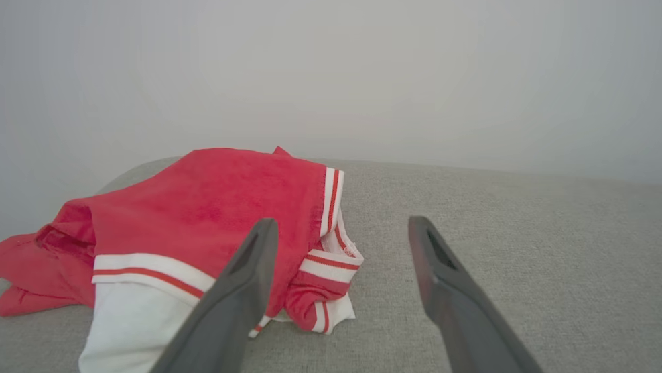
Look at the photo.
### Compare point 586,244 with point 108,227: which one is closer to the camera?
Point 108,227

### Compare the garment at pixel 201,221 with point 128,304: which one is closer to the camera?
Point 128,304

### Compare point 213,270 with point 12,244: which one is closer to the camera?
Point 213,270

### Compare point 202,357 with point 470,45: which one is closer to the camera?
Point 202,357

